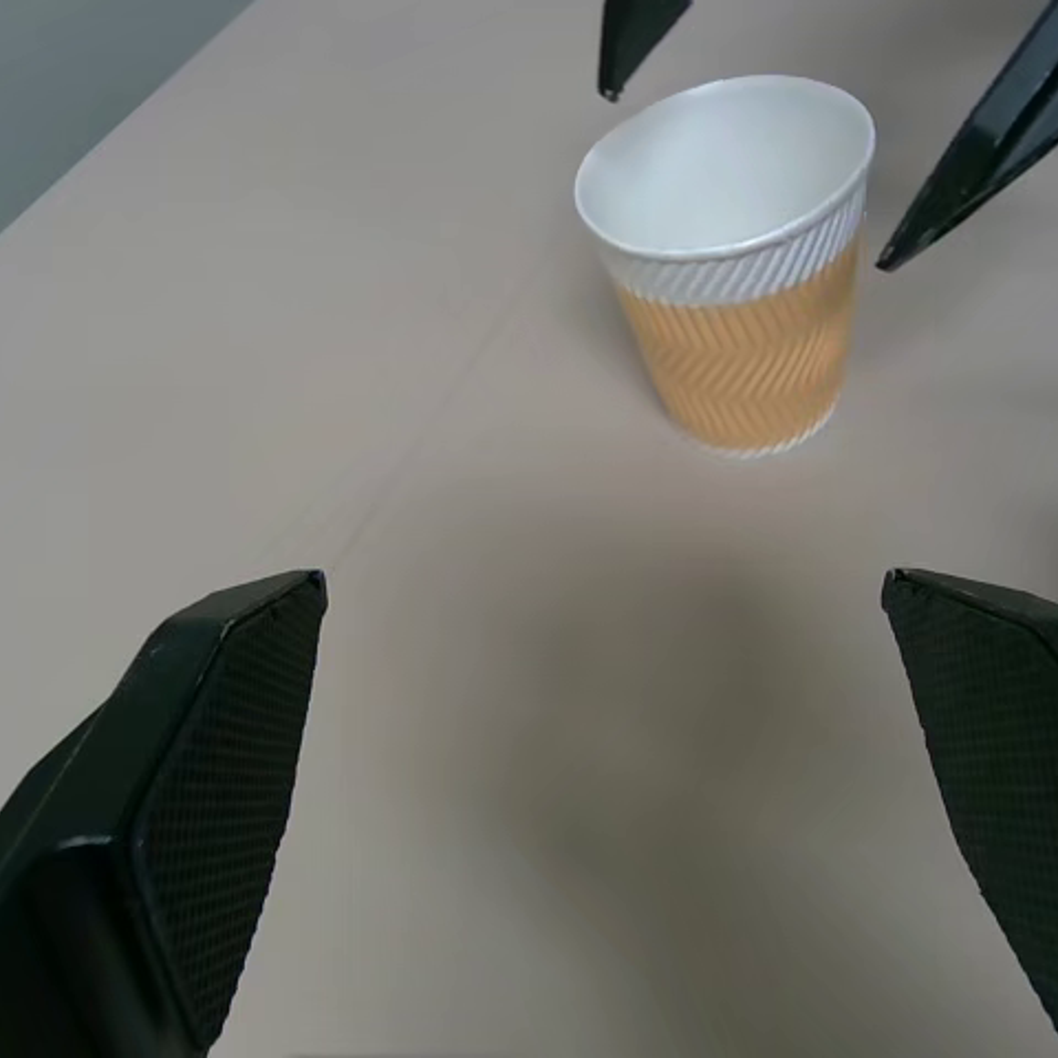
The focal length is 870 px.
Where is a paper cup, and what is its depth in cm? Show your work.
Pixel: (719, 199)
Opposite edges: (690, 436), (735, 79)
Apparent span = √((735 − 690)² + (436 − 79)²) = 360 px
Physical span ≈ 9.8 cm
Distance = focal length × physical span ÷ apparent span = 870 × 9.8 ÷ 360 = 23.7 cm
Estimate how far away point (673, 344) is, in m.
0.231
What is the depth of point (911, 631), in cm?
9.9
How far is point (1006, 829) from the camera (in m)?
0.079
